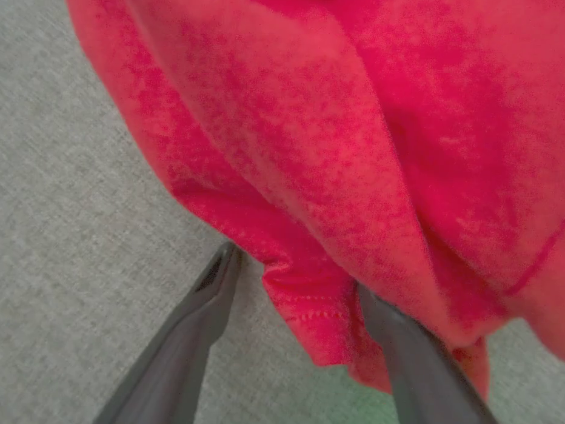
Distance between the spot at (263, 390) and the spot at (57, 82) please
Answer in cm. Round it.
About 12 centimeters.

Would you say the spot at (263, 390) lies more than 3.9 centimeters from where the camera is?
Yes

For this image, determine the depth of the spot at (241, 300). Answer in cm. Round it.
It's roughly 9 centimeters from the lens.

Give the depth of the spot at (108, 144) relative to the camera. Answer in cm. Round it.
10 centimeters.

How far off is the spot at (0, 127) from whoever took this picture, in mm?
97 millimeters or so.

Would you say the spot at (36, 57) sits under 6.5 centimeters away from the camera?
No

